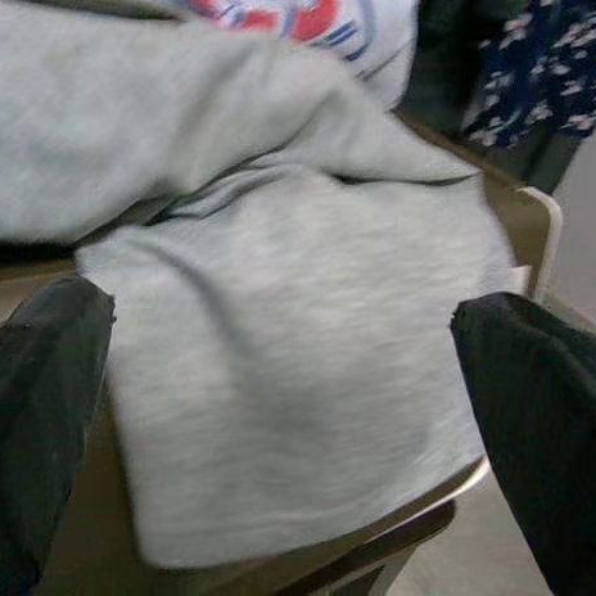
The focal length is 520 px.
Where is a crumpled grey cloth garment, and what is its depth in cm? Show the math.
Pixel: (279, 366)
Edges: (170, 567), (172, 21)
Size in pixels = √((172 - 170)² + (567 - 21)²) = 546 px
True size ≈ 20.4 cm
Distance = focal length × true size / size in pixels = 520 × 20.4 / 546 = 19.4 cm
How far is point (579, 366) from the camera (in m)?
0.069
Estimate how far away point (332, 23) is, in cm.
26.7
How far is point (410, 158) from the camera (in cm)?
22.9
